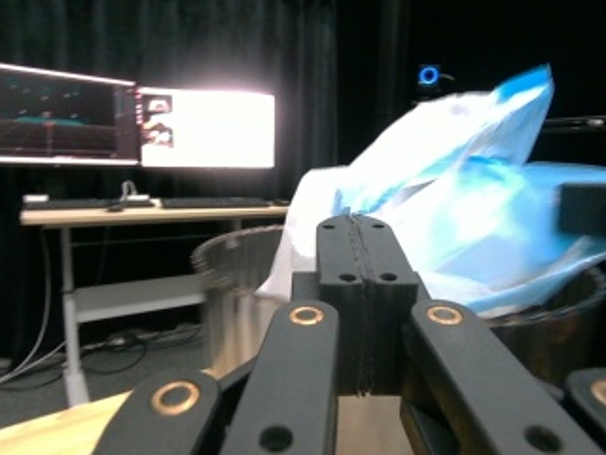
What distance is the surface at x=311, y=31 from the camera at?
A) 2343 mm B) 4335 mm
A
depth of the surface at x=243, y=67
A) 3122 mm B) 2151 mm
B
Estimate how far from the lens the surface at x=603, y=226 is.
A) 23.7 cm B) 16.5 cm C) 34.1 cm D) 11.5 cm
B
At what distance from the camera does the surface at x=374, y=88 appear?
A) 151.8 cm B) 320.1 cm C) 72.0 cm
A
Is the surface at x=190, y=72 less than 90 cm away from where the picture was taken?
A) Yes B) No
B
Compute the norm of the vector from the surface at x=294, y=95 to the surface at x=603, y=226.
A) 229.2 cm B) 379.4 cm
A
